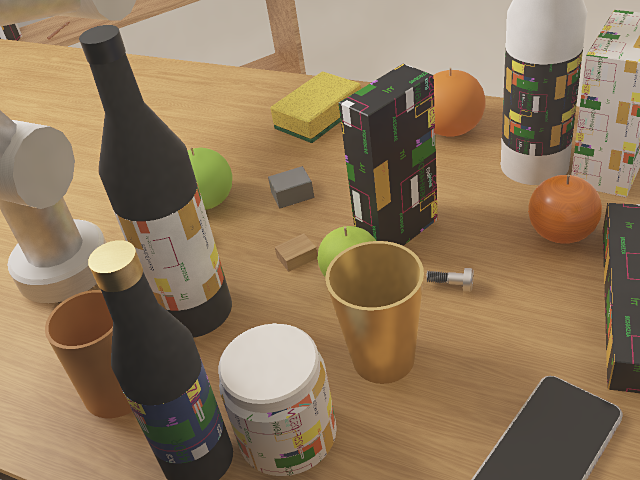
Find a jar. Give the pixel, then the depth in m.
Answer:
(277,399), 0.533 m

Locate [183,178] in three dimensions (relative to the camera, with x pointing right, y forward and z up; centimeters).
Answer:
(-11.4, 62.1, 5.1)

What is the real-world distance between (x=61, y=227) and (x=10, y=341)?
125 millimetres

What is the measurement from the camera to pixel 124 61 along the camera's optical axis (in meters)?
0.562

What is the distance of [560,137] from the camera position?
2.589 ft

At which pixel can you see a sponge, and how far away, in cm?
(313, 106), 94.6 cm

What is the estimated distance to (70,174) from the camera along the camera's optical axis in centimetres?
73.7

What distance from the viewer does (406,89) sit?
0.674 metres

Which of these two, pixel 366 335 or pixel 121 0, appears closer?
pixel 366 335

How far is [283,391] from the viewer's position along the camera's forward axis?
21.10 inches

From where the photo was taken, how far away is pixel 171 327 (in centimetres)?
51.0

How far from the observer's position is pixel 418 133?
0.712m

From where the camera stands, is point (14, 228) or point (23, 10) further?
point (14, 228)

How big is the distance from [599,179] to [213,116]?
1.683 ft

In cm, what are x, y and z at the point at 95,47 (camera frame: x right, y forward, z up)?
(-16.4, 54.3, 14.1)

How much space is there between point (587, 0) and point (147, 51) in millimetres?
1735

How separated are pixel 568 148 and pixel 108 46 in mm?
504

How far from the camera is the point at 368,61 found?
270.8 cm

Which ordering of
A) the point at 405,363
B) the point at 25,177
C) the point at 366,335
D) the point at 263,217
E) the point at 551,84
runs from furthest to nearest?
the point at 263,217
the point at 551,84
the point at 25,177
the point at 405,363
the point at 366,335
